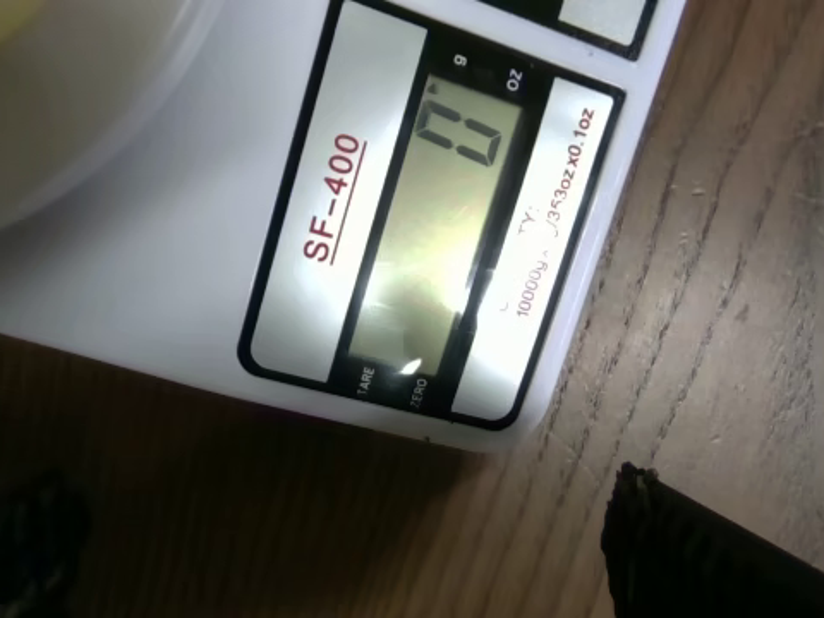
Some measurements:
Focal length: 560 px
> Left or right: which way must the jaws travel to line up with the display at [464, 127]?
right
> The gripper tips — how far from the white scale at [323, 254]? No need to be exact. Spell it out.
four centimetres
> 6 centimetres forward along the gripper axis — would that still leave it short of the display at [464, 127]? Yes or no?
no
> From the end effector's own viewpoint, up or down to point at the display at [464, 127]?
up
